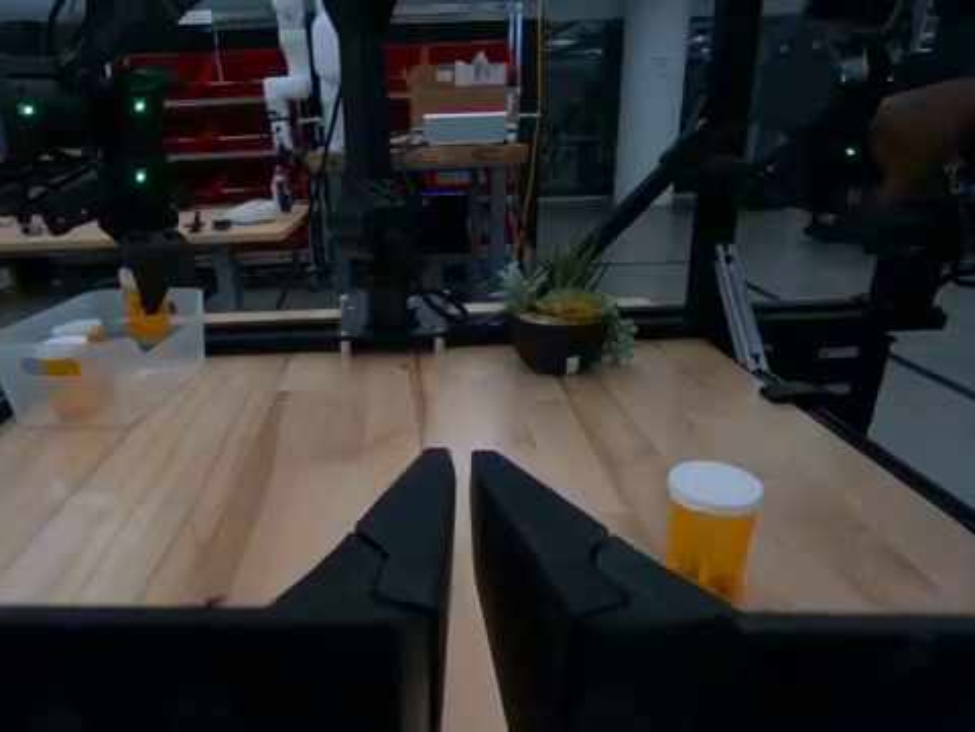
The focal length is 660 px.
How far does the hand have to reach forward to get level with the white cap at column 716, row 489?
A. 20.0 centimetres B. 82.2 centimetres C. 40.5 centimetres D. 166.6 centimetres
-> A.
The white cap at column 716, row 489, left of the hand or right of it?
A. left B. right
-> B.
